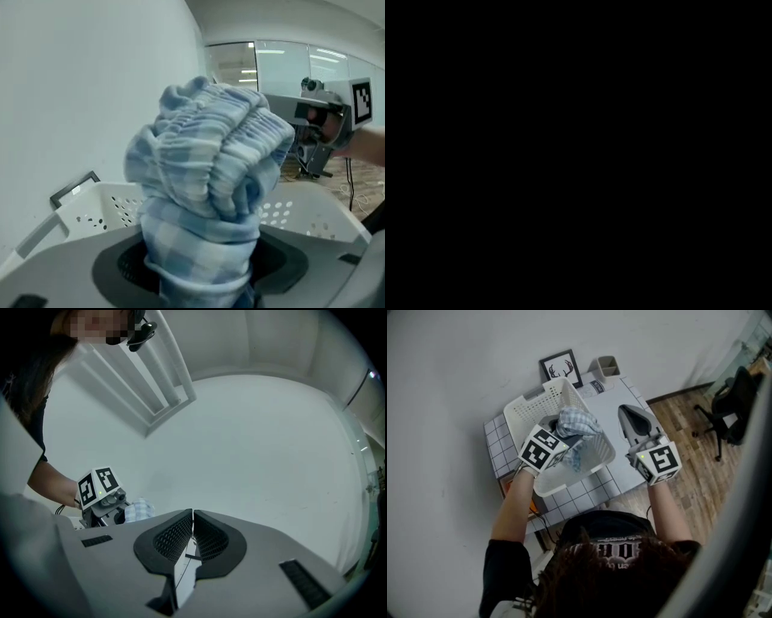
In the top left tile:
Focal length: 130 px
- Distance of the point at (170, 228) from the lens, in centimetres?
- 5.9 centimetres.
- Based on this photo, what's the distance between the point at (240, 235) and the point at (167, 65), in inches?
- 39.7 inches.
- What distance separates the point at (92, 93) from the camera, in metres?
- 0.343 metres.
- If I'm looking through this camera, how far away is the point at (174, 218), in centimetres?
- 6.1 centimetres.
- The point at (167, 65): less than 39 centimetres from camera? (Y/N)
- N.
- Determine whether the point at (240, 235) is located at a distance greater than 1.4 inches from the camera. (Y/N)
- Y.
